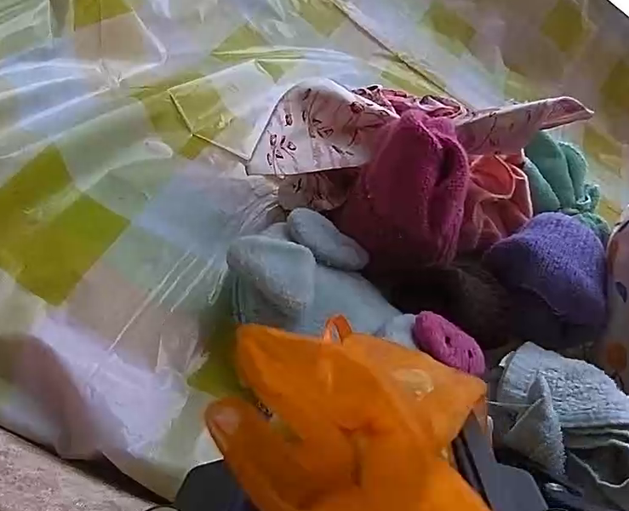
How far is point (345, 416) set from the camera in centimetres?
8.9

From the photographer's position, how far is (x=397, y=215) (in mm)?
217

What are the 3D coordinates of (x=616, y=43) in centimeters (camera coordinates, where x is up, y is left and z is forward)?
(26.2, -35.5, 51.7)

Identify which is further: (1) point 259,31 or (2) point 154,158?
(1) point 259,31

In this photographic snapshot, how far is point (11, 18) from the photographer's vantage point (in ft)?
0.616

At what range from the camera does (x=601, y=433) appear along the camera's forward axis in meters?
0.170

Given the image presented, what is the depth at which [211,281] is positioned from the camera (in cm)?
21.4

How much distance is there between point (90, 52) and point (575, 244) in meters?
0.275

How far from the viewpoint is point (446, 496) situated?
0.248 feet

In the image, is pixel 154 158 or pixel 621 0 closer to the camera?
pixel 154 158

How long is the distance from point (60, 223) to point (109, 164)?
0.042m

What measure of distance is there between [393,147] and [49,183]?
0.483 feet

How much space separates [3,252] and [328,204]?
0.152m

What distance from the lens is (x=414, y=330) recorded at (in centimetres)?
19.6

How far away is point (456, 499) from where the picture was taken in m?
0.075

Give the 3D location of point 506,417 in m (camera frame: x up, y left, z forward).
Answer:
(-0.065, -0.077, 0.193)

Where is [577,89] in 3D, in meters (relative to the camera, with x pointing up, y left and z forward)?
(0.199, -0.303, 0.536)

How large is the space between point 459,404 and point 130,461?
10.9 cm

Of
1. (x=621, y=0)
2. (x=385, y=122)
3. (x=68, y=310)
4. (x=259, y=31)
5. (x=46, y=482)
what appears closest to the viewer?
(x=46, y=482)

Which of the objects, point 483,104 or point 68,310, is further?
point 483,104

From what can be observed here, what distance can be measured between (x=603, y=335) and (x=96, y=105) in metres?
0.284

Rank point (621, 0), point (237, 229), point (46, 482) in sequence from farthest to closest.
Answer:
point (621, 0) > point (237, 229) > point (46, 482)

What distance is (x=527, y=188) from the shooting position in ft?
0.952
